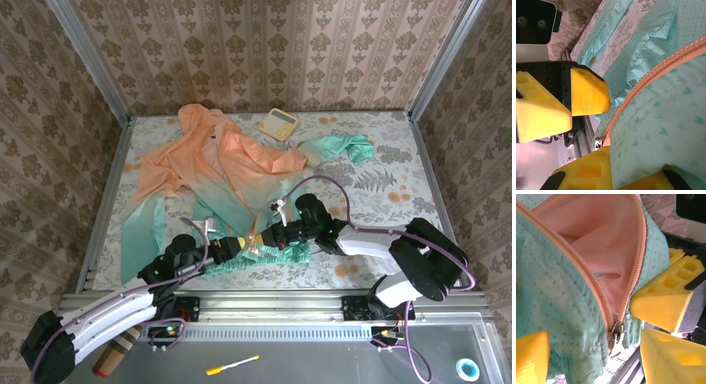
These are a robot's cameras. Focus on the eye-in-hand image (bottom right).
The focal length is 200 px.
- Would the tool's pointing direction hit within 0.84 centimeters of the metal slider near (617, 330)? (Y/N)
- N.
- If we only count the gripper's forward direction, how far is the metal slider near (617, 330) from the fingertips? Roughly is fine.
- Estimated 2 centimeters.
